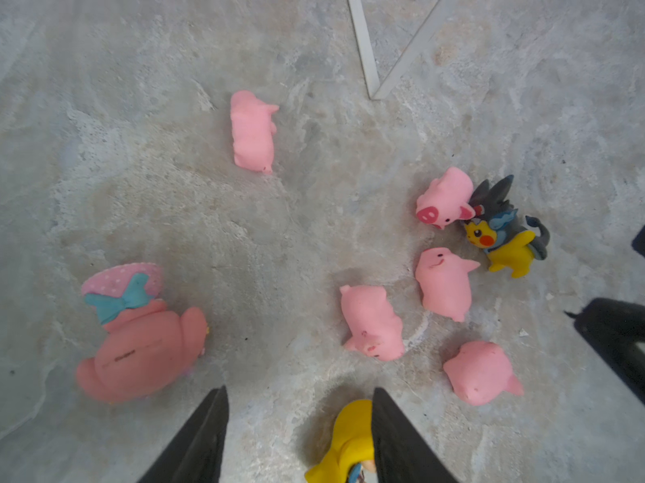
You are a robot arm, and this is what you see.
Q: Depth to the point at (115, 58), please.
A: 171 millimetres
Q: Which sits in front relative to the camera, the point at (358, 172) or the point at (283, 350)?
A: the point at (283, 350)
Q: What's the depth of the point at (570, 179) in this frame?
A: 284 millimetres
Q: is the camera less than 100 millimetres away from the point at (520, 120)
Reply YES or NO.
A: NO
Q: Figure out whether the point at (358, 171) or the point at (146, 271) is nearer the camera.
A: the point at (146, 271)
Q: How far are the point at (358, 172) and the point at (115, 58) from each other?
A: 183 millimetres
